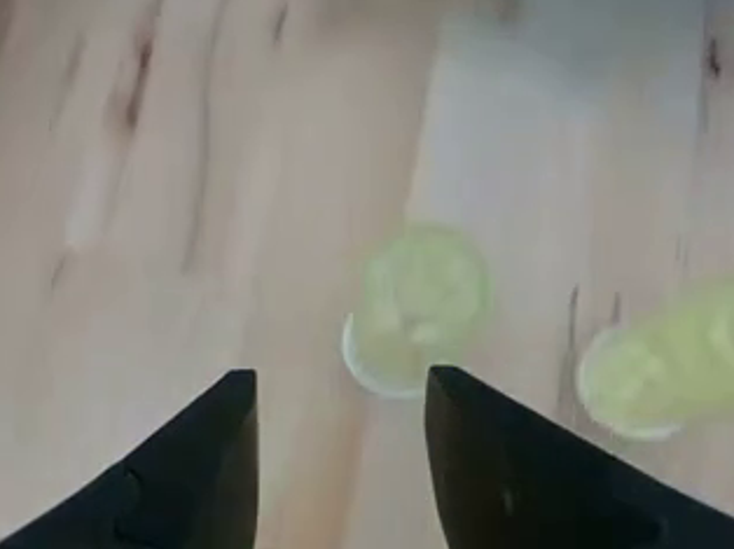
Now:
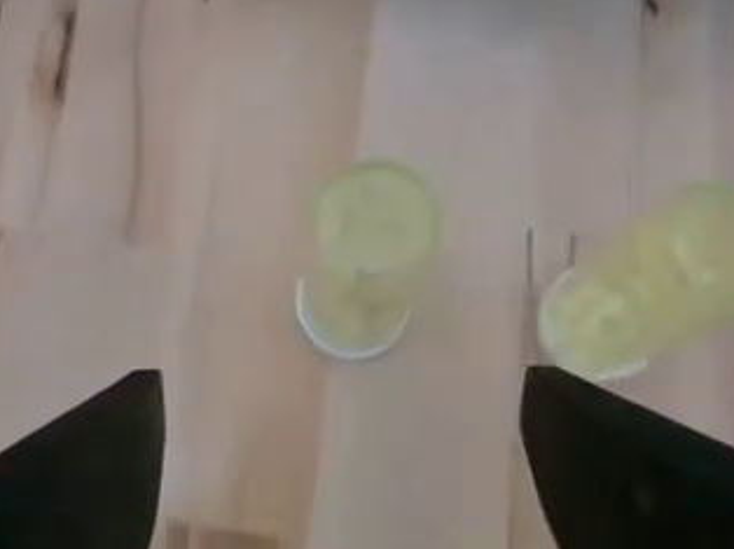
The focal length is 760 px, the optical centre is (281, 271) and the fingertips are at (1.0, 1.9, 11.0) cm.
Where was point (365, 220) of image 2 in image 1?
[416, 278]
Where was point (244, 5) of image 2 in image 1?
[312, 49]
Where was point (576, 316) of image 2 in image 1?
[615, 372]
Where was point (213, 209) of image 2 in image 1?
[269, 244]
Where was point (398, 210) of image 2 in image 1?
[449, 272]
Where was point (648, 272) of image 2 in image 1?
[681, 349]
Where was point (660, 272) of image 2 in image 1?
[695, 349]
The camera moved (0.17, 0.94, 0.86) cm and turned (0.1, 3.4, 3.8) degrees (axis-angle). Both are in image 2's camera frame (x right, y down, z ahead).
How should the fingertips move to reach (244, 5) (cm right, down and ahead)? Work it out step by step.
Same point in image 1: (312, 49)
Lens distortion: small
Without the rotation = (312, 49) rotated by (-0.1, -3.4, -3.8) degrees = (252, 50)
Parallax in y = 50 − 5 = 45 px
Pixels from centre = 50 − 271 = -221 px
Depth = (focal length × move down − pixels from centre × move ahead) ÷ parallax = (760 × 0.94 − (-221) × 0.86) ÷ 45 = (714.4 − (-190.06)) ÷ 45 = 904.46 ÷ 45 = 20.1 cm
Right of the camera = (x − centre x) × depth ÷ focal length = (244 − 281) × 20.1 ÷ 760 = -1.0 cm
Down from the camera = (y − centre y) × depth ÷ focal length = (5 − 271) × 20.1 ÷ 760 = -7.0 cm
Offset = (right, down, depth) − fingertips = (-1.0, -7.0, 20.1) − (1.0, 1.9, 11.0) = (-2.0, -8.9, 9.1) cm
Between the fingers? no
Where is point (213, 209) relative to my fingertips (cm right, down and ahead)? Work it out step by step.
Same point in image 1: (269, 244)
Lens distortion: small
Without the rotation = (269, 244) rotated by (-0.1, -3.4, -3.8) degrees = (222, 248)
Parallax in y = 248 − 209 = 39 px
Pixels from centre = 248 − 271 = -23 px
Depth = (focal length × move down − pixels from centre × move ahead) ÷ parallax = (760 × 0.94 − (-23) × 0.86) ÷ 39 = (714.4 − (-19.78)) ÷ 39 = 734.18 ÷ 39 = 18.8 cm
Right of the camera = (x − centre x) × depth ÷ focal length = (213 − 281) × 18.8 ÷ 760 = -1.7 cm
Down from the camera = (y − centre y) × depth ÷ focal length = (209 − 271) × 18.8 ÷ 760 = -1.5 cm
Offset = (right, down, depth) − fingertips = (-1.7, -1.5, 18.8) − (1.0, 1.9, 11.0) = (-2.7, -3.4, 7.8) cm
Between the fingers? no
